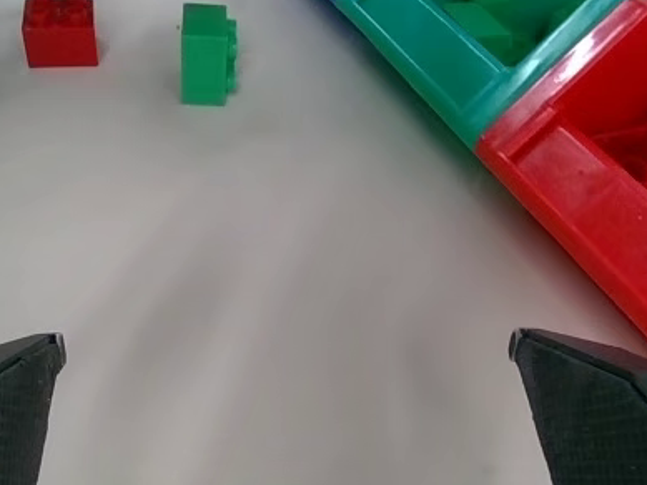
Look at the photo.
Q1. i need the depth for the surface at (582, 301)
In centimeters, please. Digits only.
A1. 22.4

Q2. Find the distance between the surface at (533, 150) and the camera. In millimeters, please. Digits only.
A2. 230

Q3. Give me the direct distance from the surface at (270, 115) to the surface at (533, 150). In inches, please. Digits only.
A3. 4.3

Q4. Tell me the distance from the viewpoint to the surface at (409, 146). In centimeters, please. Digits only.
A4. 27.9

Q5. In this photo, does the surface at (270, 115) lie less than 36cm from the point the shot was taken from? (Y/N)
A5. Y.

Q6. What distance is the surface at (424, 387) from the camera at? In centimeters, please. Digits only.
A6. 19.0

